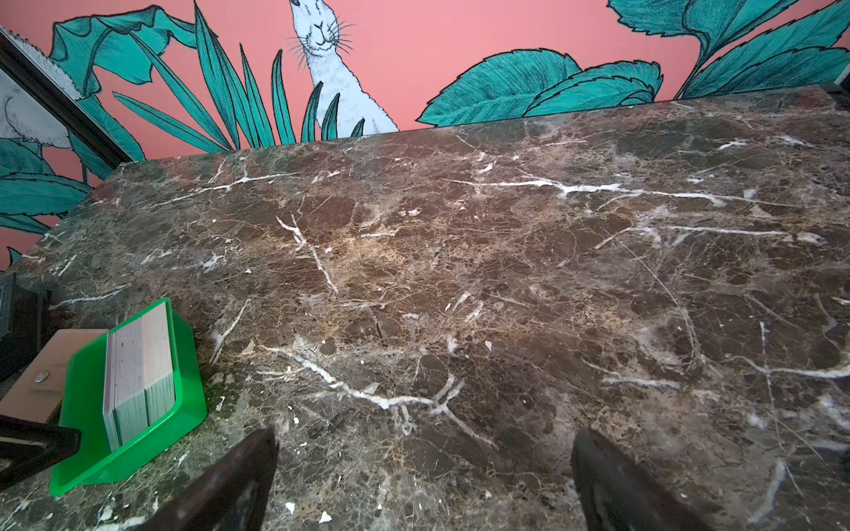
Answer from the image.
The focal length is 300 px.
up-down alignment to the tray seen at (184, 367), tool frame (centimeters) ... down: 9.2
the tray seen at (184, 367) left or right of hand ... left
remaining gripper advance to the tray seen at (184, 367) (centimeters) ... 13.4
